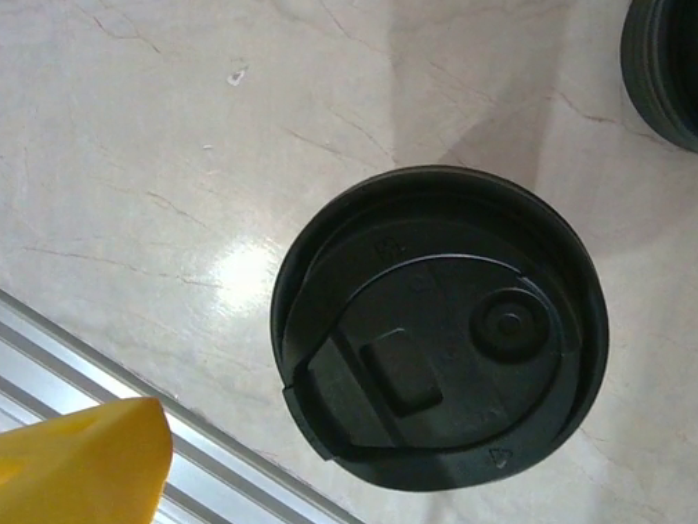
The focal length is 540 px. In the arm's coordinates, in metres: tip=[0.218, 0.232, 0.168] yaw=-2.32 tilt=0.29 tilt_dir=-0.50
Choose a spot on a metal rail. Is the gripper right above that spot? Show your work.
Metal rail: at (78, 357)
Where the gripper would land: (447, 344)
Gap right in the picture ≈ -0.203 m
Gap up in the picture ≈ -0.068 m
Picture right, in the arm's axes = (cos(yaw), sin(yaw)) = (cos(-2.32), sin(-2.32)) = (-0.681, -0.732)
Picture up, in the arm's axes = (-sin(yaw), cos(yaw)) = (0.732, -0.681)
Move = gap right × picture right + gap up × picture up = -0.203 × (-0.681, -0.732) + (-0.068) × (0.732, -0.681) = (0.088, 0.195) m
Goal = tip + move = (0.218, 0.232) + (0.088, 0.195) = (0.306, 0.427) m
Length of the move = √(0.088² + 0.195²) = 0.214 m
Lined up (within 0.02 m)? 0.214 ≥ 0.02, so no
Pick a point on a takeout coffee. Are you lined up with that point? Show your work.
Takeout coffee: at (441, 328)
Where the gripper would land: (447, 344)
Gap right in the picture ≈ -0.002 m
Gap up in the picture ≈ 0.004 m
Picture right, in the arm's axes = (cos(yaw), sin(yaw)) = (cos(-2.32), sin(-2.32)) = (-0.681, -0.732)
Picture up, in the arm's axes = (-sin(yaw), cos(yaw)) = (0.732, -0.681)
Move = gap right × picture right + gap up × picture up = -0.002 × (-0.681, -0.732) + 0.004 × (0.732, -0.681) = (0.004, -0.001) m
Goal = tip + move = (0.218, 0.232) + (0.004, -0.001) = (0.222, 0.231) m
Length of the move = √(0.004² + (-0.001)²) = 0.004 m
Lined up (within 0.02 m)? 0.004 < 0.02, so yes
